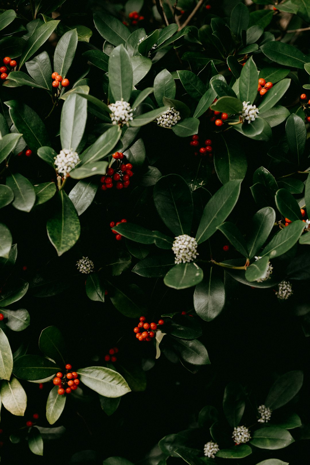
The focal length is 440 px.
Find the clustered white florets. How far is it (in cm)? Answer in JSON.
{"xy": [184, 249], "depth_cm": 52.1}
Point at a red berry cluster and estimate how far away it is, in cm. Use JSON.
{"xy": [117, 174], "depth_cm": 55.0}
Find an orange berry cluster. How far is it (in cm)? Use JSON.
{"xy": [66, 380], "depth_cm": 61.3}
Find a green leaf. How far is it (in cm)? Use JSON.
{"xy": [63, 224], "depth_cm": 47.5}
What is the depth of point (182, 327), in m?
0.592
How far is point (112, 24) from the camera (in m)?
0.623
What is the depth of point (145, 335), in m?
0.612
